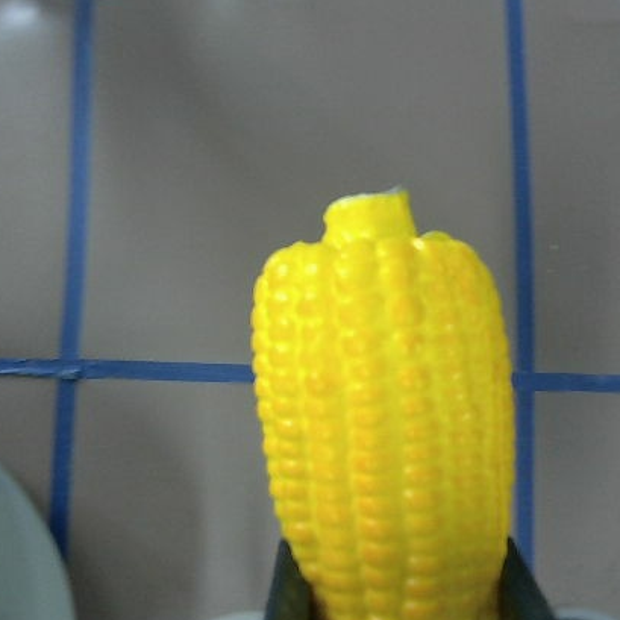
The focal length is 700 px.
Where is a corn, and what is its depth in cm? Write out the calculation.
Position in the image: (382, 358)
Endpoints: (266, 450), (511, 435)
Size in the image = sqrt((511 - 266)**2 + (450 - 435)**2) = 245 px
Actual size ~ 4.7 cm
Distance from the camera = focal length * actual size / size in the image = 700 * 4.7 / 245 = 13.4 cm
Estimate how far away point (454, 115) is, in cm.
39.0
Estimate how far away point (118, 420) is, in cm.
36.3
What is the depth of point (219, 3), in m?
0.385
